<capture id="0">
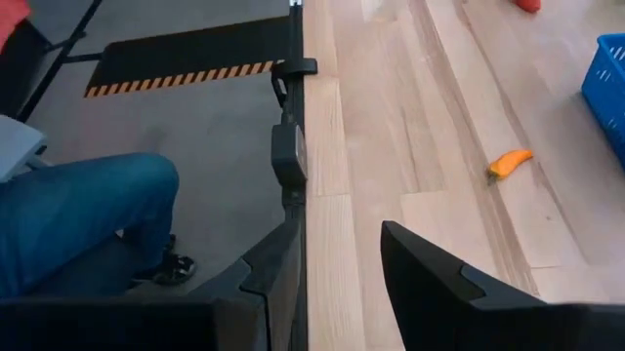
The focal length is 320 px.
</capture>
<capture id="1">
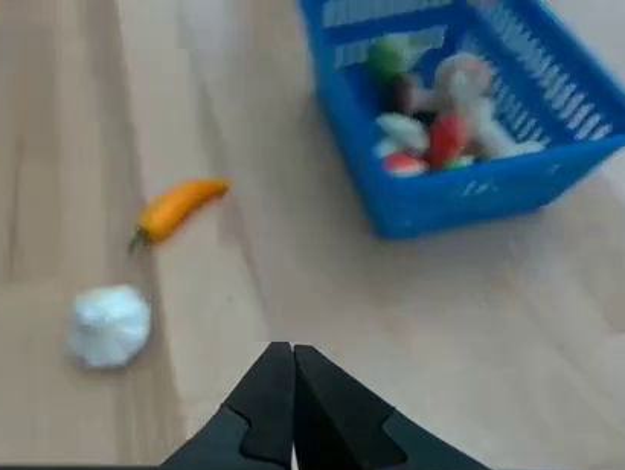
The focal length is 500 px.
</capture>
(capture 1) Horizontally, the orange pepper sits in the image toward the left.
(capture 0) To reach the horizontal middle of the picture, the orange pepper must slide left.
